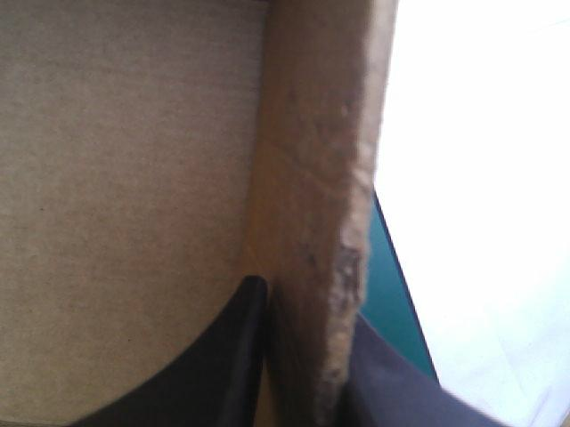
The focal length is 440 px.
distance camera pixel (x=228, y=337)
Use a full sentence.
From the viewpoint of this photo, pixel (x=228, y=337) is 9 centimeters away.
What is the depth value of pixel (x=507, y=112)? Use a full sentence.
Pixel (x=507, y=112) has a depth from the camera of 25 centimeters.
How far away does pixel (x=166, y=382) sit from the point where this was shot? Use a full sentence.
Measured from the camera, pixel (x=166, y=382) is 7 centimeters away.
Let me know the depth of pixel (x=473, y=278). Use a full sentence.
In camera coordinates, pixel (x=473, y=278) has a depth of 26 centimeters.
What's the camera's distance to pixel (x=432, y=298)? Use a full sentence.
The picture puts pixel (x=432, y=298) at a depth of 25 centimeters.
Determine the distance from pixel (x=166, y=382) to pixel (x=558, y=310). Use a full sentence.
The direct distance between pixel (x=166, y=382) and pixel (x=558, y=310) works out to 28 centimeters.
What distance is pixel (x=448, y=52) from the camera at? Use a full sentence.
The estimated depth of pixel (x=448, y=52) from the camera is 24 centimeters.
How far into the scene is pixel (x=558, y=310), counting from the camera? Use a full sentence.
From where the picture was taken, pixel (x=558, y=310) is about 27 centimeters away.
